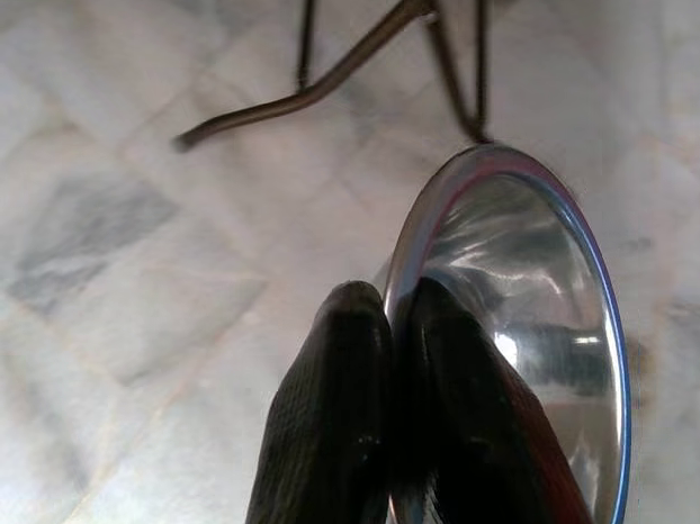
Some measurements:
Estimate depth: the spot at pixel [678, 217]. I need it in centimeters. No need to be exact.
approx. 81 cm
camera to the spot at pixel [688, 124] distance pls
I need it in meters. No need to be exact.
approx. 0.84 m
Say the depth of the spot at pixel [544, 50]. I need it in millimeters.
approx. 854 mm
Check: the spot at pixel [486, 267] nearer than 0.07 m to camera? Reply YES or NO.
NO
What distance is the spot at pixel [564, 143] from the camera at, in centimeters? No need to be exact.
approx. 82 cm
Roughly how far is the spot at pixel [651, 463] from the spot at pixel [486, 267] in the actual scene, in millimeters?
approx. 802 mm
